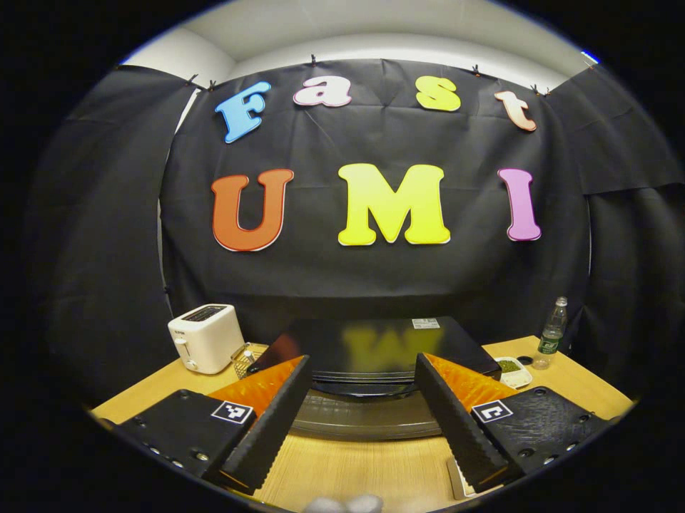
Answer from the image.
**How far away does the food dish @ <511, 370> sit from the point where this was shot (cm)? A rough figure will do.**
34 centimetres

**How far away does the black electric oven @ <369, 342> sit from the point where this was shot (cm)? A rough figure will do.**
30 centimetres

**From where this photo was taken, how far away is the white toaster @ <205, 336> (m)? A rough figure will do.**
0.41 metres

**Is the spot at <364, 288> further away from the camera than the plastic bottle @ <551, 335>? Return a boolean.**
true

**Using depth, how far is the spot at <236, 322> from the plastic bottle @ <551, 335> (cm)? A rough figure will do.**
78 centimetres

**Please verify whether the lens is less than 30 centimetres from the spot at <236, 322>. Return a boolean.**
false

